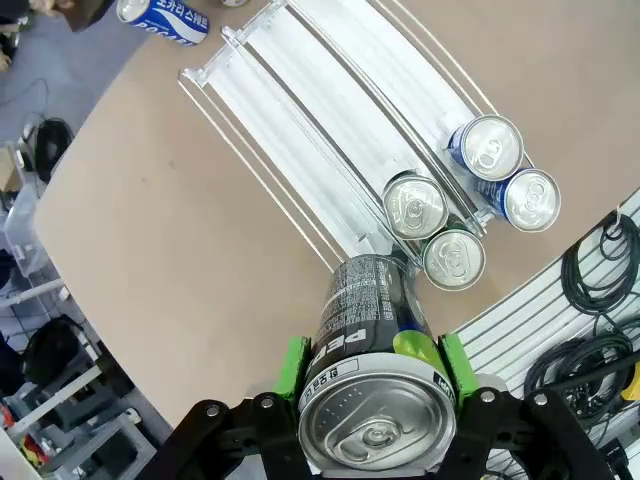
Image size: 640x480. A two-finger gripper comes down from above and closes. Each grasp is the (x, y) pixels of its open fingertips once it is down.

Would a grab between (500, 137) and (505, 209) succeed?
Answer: No

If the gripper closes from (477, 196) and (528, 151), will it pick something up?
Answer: Yes

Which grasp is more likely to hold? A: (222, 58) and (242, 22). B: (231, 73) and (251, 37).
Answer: A

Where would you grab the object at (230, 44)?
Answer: [[225, 52], [238, 27]]

